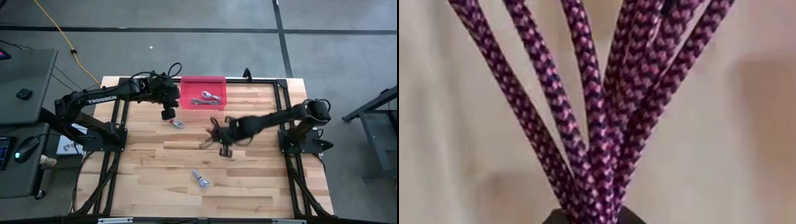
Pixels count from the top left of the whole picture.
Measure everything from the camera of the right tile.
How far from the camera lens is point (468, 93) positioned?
198 millimetres

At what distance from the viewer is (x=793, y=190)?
23.2 centimetres

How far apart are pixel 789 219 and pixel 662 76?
0.17 metres

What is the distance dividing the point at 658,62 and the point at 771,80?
15.9cm

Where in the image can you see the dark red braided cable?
(586,59)

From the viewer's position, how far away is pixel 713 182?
222mm

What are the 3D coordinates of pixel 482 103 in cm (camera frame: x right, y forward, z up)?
(-5.1, 19.9, 0.4)

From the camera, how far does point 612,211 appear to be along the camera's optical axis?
3.47 inches

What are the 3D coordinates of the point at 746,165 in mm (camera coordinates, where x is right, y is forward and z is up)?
(70, 226, -26)

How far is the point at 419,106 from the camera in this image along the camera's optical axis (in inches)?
7.57

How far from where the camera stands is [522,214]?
0.20 metres

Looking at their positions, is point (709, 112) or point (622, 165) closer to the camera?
point (622, 165)

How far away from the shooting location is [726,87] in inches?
8.91

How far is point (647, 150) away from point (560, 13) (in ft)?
0.24

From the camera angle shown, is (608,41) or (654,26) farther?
(608,41)

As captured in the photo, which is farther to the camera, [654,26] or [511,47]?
[511,47]

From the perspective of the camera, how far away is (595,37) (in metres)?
0.21
